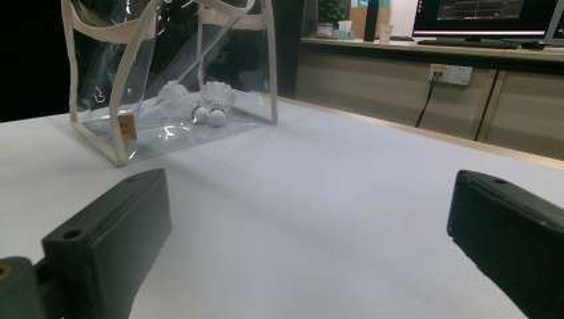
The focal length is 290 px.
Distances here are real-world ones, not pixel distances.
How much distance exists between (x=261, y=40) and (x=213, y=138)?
0.522 ft

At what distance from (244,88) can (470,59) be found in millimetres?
1091

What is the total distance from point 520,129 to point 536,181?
100.1 centimetres

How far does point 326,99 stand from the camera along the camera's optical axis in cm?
162.5

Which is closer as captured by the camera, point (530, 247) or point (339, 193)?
point (530, 247)

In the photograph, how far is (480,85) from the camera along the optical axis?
1129mm

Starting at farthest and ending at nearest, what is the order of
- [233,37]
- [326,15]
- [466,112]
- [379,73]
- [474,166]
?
1. [326,15]
2. [379,73]
3. [466,112]
4. [233,37]
5. [474,166]

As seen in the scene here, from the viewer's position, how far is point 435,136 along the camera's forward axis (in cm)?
47.7

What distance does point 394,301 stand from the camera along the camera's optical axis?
6.81 inches

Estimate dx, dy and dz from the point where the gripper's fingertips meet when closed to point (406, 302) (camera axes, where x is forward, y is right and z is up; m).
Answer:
(0.060, 0.066, -0.080)

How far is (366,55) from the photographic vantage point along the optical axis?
1.400 m

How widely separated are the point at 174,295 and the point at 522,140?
53.21 inches

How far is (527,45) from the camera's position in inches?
44.18

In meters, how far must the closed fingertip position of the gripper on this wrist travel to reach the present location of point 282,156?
0.252

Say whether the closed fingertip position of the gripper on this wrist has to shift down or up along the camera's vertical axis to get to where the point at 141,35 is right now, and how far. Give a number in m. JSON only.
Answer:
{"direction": "up", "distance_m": 0.130}

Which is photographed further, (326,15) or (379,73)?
(326,15)

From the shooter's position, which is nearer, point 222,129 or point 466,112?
point 222,129

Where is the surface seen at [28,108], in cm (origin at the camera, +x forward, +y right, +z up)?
(68.6, -60.5, 12.1)

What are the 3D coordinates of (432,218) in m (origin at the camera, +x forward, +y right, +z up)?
(0.249, 0.131, -0.052)

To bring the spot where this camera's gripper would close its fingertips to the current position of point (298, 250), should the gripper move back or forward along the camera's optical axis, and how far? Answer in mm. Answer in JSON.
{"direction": "forward", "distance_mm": 99}

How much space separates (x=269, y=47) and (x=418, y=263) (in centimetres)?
34.4

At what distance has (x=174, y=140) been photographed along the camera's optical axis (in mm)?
387

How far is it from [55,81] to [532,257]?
0.914m

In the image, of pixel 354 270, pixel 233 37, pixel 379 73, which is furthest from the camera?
pixel 379 73

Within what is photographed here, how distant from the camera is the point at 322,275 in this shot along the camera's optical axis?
7.50 inches

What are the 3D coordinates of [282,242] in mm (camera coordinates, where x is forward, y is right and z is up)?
(219, 1, -64)

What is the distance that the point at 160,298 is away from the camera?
173mm
